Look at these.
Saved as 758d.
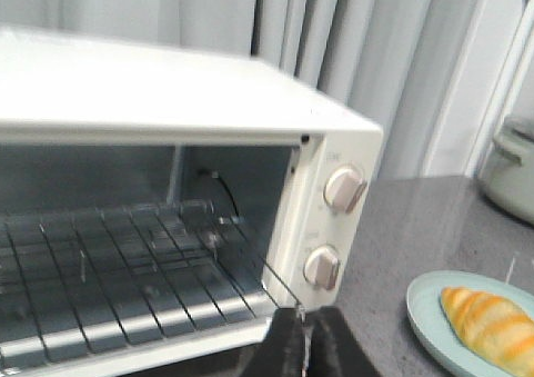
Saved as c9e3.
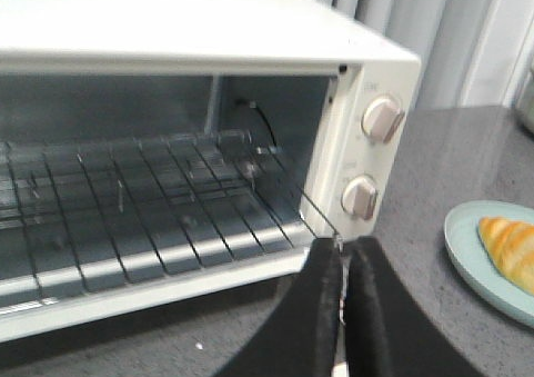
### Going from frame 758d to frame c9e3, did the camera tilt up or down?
down

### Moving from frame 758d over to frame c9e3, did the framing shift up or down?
down

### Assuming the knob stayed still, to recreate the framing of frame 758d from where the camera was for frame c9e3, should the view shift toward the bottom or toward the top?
toward the top

